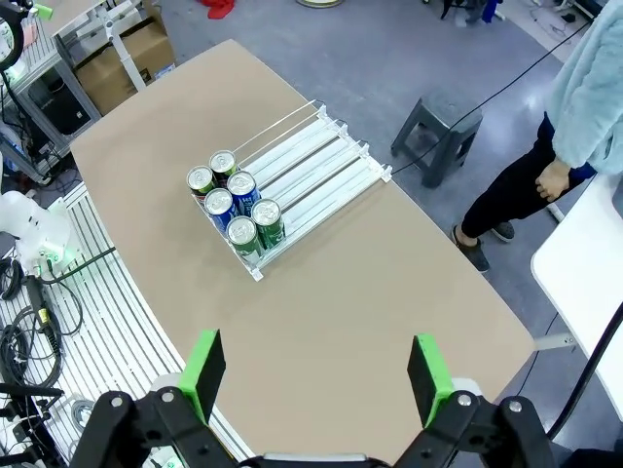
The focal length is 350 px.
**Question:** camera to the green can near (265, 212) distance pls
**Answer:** I'd say 59.7 centimetres.

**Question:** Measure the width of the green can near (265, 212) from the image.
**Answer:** Close to 4.5 centimetres.

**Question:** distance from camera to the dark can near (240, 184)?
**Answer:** It's 61.6 centimetres away.

